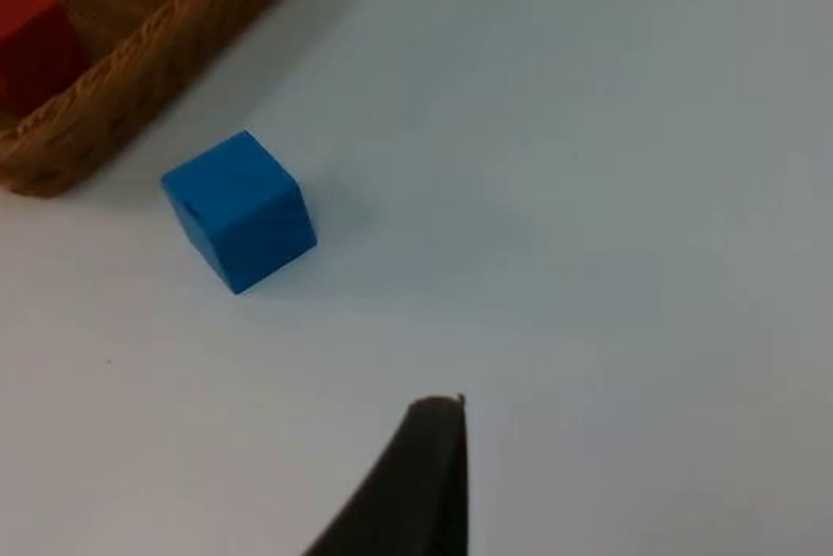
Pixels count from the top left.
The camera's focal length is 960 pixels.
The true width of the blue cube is 6.0 cm.
